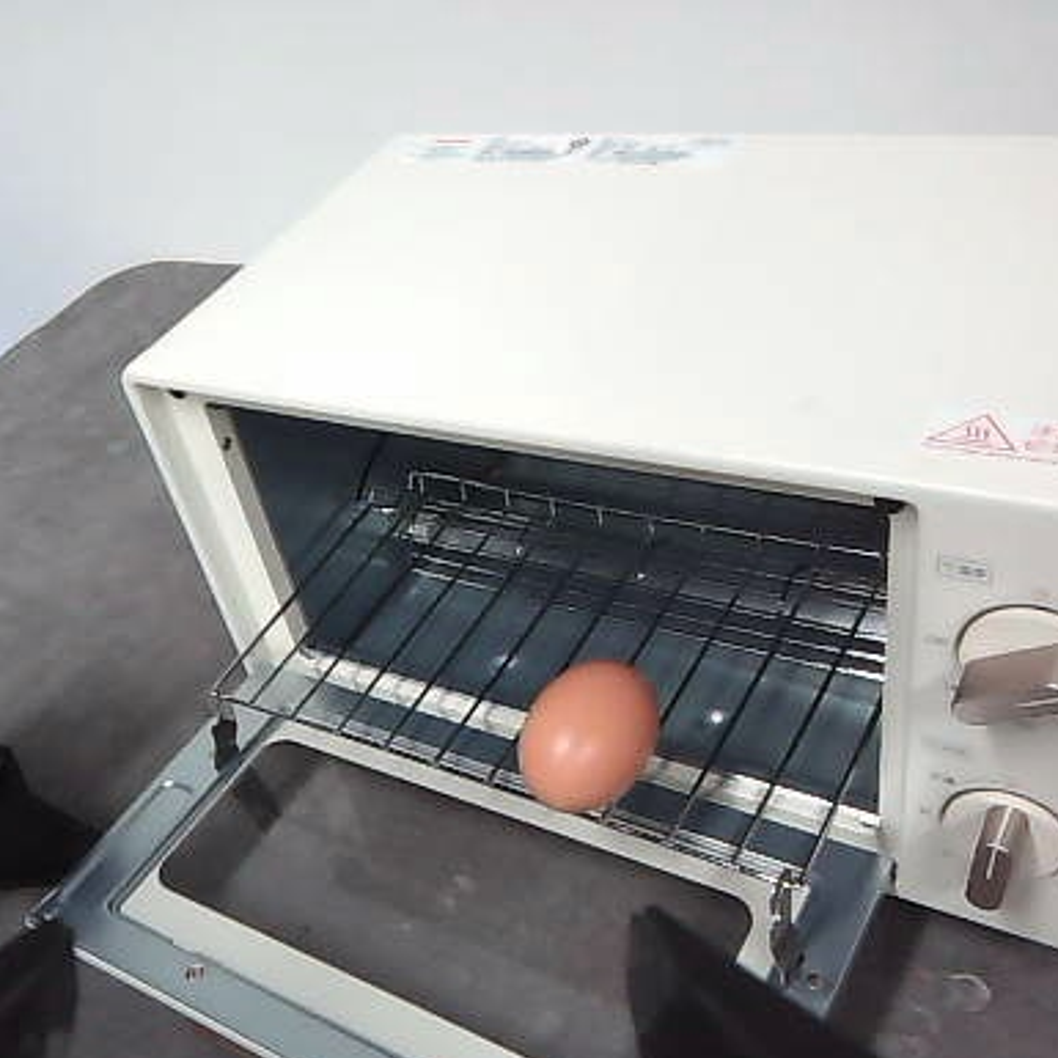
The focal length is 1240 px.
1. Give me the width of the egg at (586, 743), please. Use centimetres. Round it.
5 centimetres
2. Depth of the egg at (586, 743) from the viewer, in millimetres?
420 millimetres
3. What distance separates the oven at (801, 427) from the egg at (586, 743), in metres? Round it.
0.13 metres
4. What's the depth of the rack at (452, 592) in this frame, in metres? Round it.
0.61 metres
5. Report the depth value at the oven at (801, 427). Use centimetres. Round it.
35 centimetres
